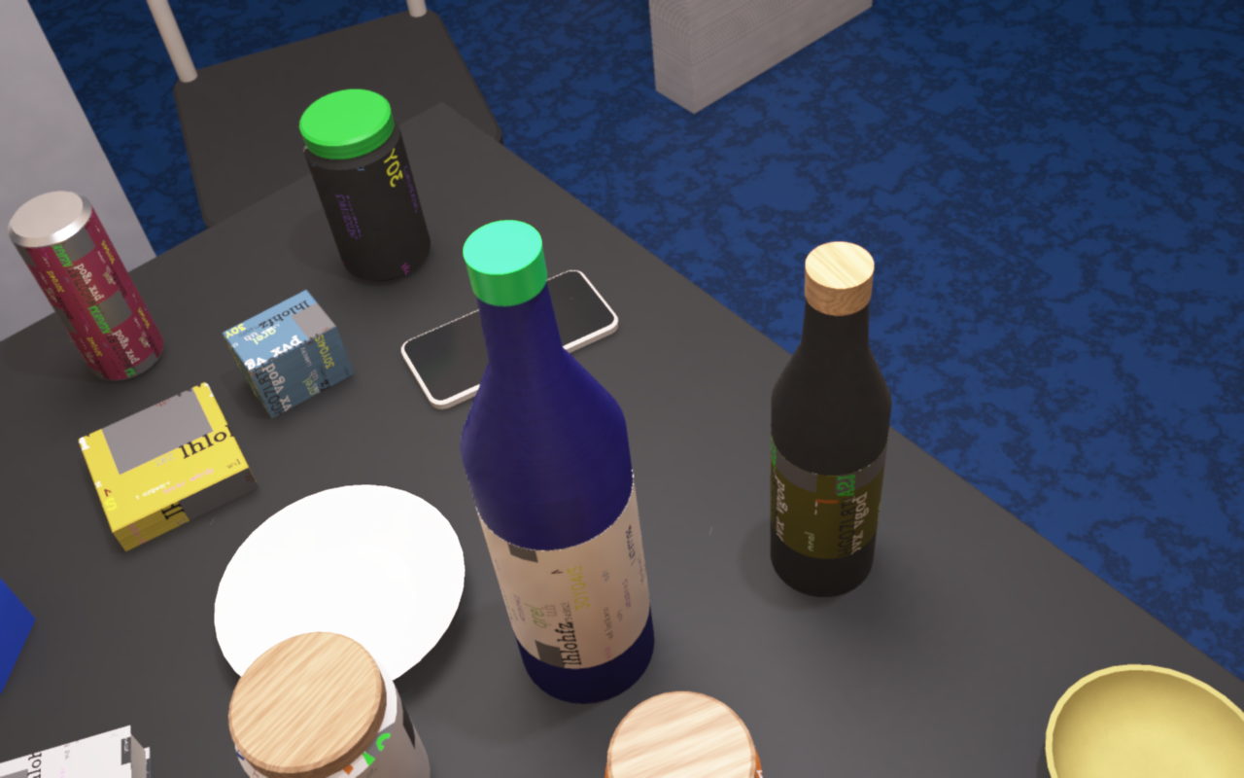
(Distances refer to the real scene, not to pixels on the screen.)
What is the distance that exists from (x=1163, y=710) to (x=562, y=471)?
0.34 metres

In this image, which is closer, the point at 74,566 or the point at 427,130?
the point at 74,566

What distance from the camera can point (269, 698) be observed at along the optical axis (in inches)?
22.48

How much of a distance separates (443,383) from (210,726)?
263 millimetres

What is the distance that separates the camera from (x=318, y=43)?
197.4 centimetres

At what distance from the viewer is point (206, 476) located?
0.77 meters

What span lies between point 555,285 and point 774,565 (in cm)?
27.7

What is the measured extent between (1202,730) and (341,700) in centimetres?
42.6

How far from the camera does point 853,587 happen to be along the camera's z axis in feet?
2.29

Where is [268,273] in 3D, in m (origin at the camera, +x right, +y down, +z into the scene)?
(-0.267, -0.087, 0.924)

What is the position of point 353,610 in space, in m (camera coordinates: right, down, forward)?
(-0.157, 0.129, 0.716)

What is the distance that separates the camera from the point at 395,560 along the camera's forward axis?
737mm

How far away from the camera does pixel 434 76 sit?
74.14 inches

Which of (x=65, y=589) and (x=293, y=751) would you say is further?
(x=65, y=589)

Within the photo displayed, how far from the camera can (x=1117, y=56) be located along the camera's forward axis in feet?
8.28

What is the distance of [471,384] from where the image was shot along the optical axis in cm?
82.0

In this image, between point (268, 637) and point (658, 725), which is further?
point (268, 637)
